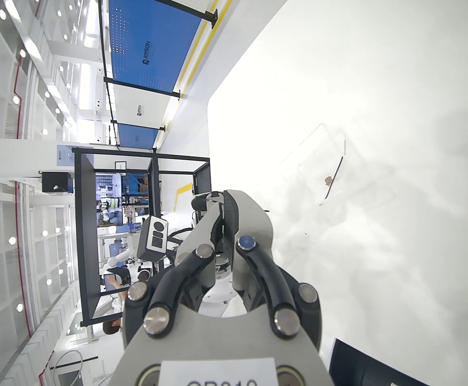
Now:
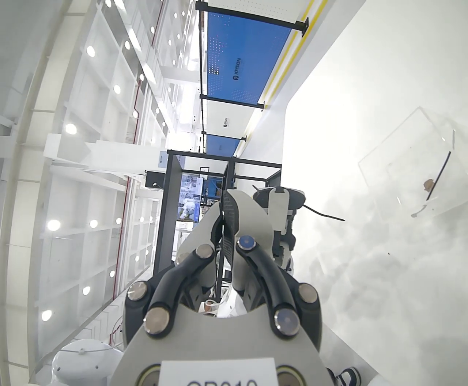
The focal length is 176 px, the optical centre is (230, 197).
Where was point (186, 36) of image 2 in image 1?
[80, 8]
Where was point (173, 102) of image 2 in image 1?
[67, 84]
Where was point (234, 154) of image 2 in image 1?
[154, 145]
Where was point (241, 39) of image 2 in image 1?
[151, 18]
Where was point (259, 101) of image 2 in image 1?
[174, 89]
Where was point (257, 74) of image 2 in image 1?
[172, 59]
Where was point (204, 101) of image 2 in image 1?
[110, 84]
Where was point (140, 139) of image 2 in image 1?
[26, 131]
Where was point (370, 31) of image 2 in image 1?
[281, 45]
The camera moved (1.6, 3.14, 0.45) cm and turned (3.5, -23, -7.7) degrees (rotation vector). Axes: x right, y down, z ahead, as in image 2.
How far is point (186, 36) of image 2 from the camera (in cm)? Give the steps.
Match in image 1: (80, 8)
Lens distortion: too large to triangulate
Depth ≈ 487.1 cm
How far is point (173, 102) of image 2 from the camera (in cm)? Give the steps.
Match in image 1: (67, 84)
Lens distortion: too large to triangulate
Depth ≈ 549.5 cm
